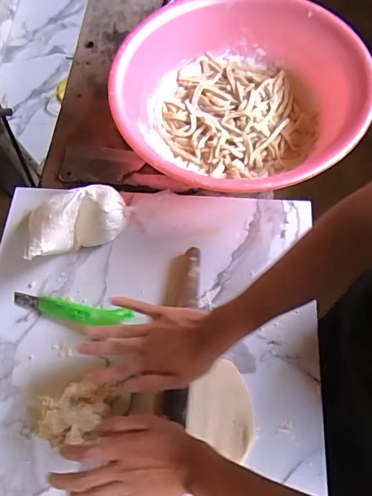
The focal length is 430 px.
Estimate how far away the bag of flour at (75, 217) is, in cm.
65.2
